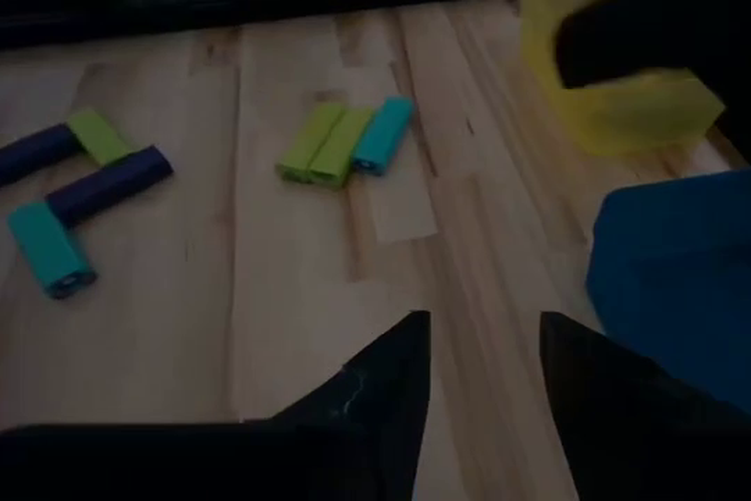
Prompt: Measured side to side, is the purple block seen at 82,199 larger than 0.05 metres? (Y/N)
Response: N

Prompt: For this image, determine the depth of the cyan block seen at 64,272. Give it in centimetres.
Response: approximately 26.8 centimetres

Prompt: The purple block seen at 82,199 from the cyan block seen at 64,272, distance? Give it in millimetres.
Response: approximately 61 millimetres

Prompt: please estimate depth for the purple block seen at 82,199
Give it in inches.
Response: approximately 11.9 inches

